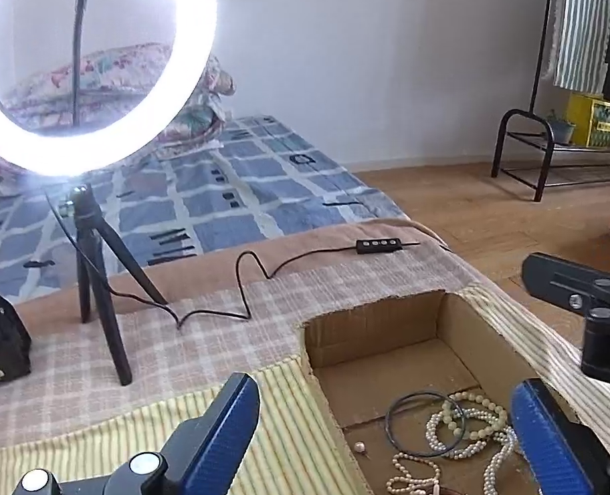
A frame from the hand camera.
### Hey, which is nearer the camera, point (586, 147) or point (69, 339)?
Point (69, 339)

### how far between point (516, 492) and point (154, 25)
Around 164.8 cm

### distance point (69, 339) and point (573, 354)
Around 60.5 cm

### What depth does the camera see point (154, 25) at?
Around 131.0 cm

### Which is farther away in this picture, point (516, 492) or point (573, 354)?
Point (573, 354)

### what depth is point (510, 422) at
Around 31.0 cm

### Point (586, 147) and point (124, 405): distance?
Around 220.4 cm

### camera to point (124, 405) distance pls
Around 36.1 cm

